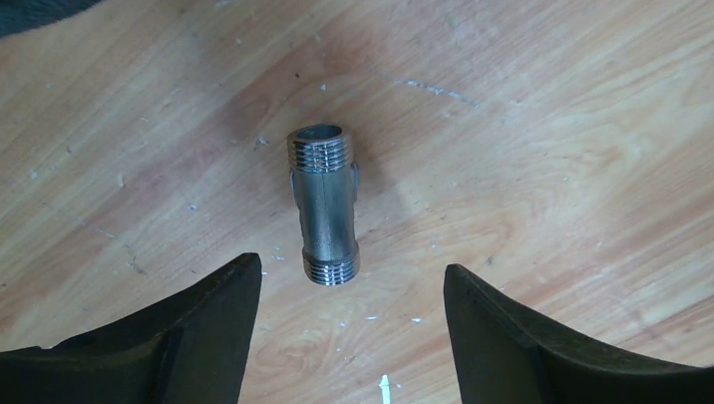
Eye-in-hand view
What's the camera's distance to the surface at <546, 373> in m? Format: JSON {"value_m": 0.068}
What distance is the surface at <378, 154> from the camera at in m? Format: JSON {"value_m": 0.161}
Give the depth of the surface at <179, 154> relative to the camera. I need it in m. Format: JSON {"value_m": 0.156}
